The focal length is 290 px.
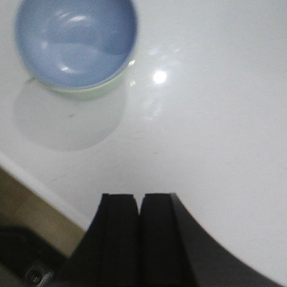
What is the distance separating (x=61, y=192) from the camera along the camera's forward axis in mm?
332

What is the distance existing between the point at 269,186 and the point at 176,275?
0.307 meters

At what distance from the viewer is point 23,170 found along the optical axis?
1.110 feet

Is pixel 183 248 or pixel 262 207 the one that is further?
pixel 262 207

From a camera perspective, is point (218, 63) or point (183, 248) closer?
point (183, 248)

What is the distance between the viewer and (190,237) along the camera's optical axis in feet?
0.289

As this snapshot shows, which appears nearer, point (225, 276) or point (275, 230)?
point (225, 276)

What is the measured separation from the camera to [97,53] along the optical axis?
1.279 ft

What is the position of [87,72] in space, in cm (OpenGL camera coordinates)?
(-7.4, 9.3, -38.3)

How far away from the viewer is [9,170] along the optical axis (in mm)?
339

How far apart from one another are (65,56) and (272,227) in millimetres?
329

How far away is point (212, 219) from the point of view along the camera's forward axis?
33.5 centimetres

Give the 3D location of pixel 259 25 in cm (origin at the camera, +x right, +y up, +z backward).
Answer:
(16.8, 17.1, -43.3)

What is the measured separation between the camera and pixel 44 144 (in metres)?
0.350

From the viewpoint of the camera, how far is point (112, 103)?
1.227ft

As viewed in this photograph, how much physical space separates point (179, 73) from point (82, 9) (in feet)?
0.488

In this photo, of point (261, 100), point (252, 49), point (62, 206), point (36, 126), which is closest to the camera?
point (62, 206)

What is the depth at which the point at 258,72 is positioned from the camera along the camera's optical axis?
40.5 cm

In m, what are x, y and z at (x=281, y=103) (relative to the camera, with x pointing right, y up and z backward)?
(0.180, 0.052, -0.391)

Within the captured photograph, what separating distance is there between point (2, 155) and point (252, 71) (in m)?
0.339

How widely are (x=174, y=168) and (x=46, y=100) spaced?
0.181m

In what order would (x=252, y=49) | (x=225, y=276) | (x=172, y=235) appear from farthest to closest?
(x=252, y=49)
(x=172, y=235)
(x=225, y=276)

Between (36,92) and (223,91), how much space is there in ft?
0.795
